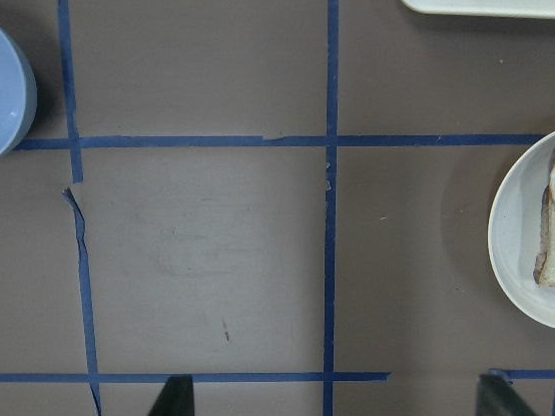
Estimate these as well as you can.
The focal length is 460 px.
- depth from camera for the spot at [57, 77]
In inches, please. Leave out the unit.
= 17.2
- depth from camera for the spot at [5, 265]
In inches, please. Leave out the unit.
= 18.3
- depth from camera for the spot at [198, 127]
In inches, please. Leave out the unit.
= 17.3
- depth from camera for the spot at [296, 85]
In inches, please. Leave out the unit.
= 17.0
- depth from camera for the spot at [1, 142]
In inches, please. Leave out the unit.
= 16.9
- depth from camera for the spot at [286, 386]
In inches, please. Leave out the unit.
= 18.7
